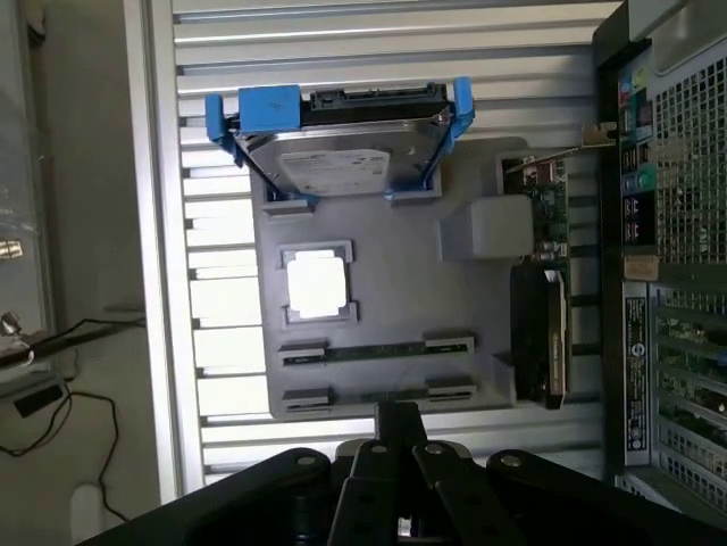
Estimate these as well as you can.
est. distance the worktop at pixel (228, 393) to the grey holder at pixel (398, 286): 161 mm
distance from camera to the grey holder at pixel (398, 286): 348 mm
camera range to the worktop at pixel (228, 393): 359 mm
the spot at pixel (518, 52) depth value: 349 mm
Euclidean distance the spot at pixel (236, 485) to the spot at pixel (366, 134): 161 mm
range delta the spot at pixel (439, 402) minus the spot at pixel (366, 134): 128 mm
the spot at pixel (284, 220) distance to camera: 347 mm
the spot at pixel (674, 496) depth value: 304 mm
